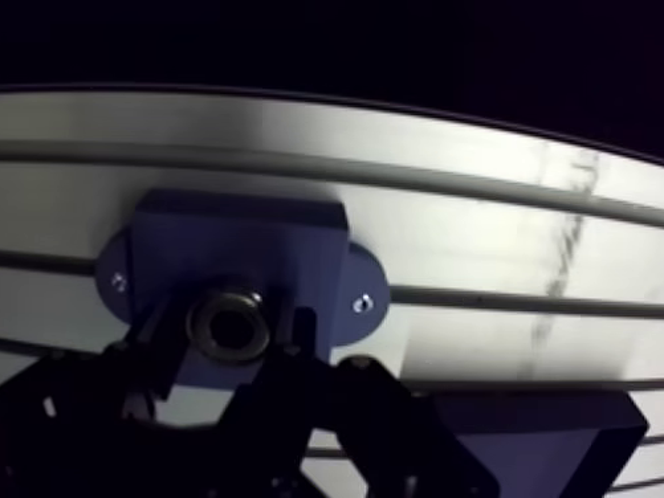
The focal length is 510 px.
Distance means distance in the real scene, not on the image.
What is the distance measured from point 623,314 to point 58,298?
27.2 centimetres

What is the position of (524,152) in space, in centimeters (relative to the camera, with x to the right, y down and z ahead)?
(7.5, -3.8, 18.5)

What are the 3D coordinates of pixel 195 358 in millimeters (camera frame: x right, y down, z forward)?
(-52, 41, 185)

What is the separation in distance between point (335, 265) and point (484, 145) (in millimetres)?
73

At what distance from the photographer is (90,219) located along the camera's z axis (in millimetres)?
188

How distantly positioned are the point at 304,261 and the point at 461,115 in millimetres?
80

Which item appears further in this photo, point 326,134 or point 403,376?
point 403,376

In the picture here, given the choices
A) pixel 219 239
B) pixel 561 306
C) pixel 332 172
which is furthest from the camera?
pixel 561 306

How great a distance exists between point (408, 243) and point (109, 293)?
12.2cm

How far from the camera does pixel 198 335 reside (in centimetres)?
17.4

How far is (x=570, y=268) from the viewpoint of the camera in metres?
0.209

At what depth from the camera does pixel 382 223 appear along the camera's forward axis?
19.6 centimetres

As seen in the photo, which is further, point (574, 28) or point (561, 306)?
point (561, 306)

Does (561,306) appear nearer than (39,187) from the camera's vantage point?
No

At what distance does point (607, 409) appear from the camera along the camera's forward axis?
227mm

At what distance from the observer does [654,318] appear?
0.228 meters

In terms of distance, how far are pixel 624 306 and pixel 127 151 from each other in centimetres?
24.1

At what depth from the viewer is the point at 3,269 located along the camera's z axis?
195mm

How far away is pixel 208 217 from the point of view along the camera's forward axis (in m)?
0.166

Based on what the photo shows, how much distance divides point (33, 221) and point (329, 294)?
0.127 meters

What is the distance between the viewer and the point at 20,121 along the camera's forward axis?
6.59 inches

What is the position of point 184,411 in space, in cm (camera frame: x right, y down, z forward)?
(-7.2, 7.9, 23.3)

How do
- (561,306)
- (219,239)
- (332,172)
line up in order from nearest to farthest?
(219,239) < (332,172) < (561,306)
